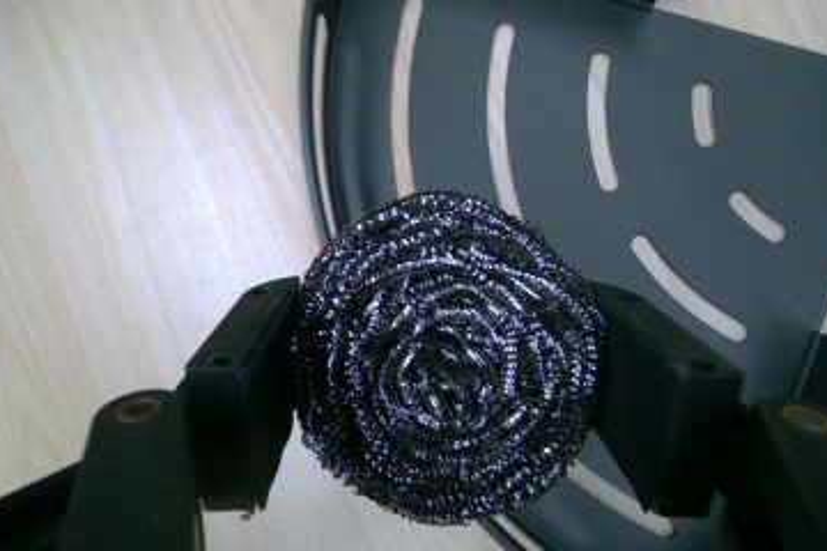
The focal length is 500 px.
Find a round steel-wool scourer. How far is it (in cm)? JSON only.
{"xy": [451, 322], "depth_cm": 7.3}
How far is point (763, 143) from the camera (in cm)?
19.3
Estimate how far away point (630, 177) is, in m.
0.200
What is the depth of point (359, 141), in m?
0.211
